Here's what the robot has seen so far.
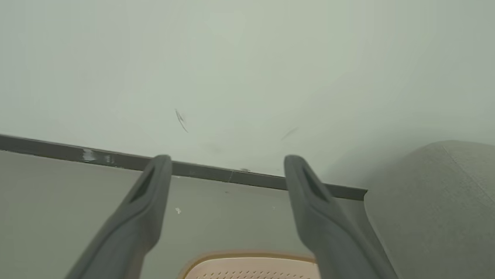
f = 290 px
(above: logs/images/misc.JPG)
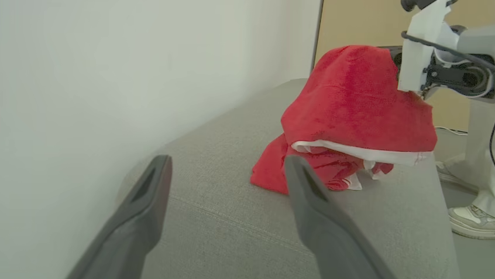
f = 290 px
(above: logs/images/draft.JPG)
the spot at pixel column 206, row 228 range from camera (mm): 407
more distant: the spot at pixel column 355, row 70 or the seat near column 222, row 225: seat near column 222, row 225
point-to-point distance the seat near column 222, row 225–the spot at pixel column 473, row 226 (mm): 862
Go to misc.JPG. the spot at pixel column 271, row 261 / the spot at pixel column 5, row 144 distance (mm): 612
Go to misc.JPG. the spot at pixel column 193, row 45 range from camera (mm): 508
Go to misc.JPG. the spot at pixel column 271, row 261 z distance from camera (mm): 456
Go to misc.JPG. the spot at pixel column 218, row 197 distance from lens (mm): 696
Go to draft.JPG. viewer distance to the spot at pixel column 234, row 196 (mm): 422
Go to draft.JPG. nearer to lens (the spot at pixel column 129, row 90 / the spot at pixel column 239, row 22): spot at pixel column 129, row 90
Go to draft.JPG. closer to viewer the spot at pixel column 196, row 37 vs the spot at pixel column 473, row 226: spot at pixel column 196, row 37
